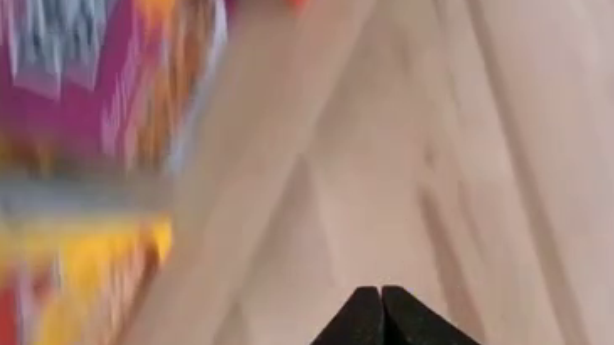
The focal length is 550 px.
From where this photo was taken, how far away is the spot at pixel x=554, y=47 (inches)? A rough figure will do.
9
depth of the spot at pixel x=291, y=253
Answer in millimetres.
245
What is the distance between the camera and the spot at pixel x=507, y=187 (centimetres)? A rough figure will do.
23
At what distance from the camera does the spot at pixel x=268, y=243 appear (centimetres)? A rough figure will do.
25
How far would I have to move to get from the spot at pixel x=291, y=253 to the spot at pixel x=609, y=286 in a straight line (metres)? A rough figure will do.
0.14
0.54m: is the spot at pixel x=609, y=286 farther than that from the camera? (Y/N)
N
